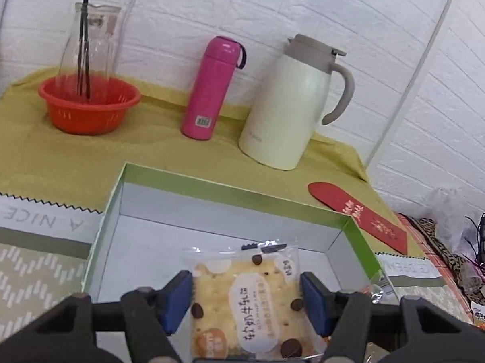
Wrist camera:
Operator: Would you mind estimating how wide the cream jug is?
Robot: About 147 mm
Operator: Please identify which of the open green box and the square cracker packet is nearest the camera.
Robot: The square cracker packet
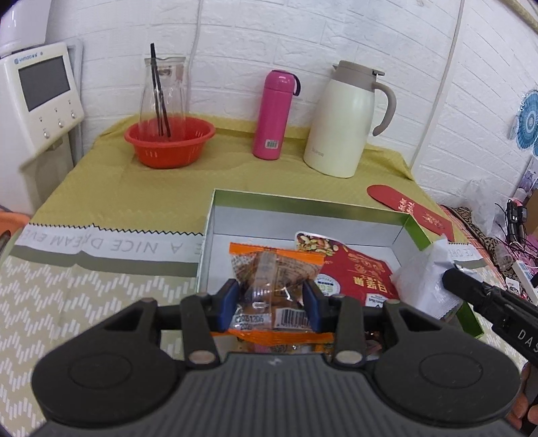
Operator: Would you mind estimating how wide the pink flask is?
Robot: About 63 mm
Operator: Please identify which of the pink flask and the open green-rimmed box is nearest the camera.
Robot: The open green-rimmed box
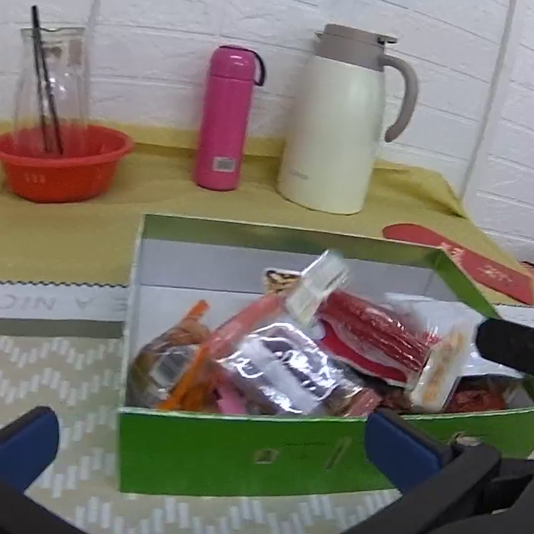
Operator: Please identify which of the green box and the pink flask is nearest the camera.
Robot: The green box
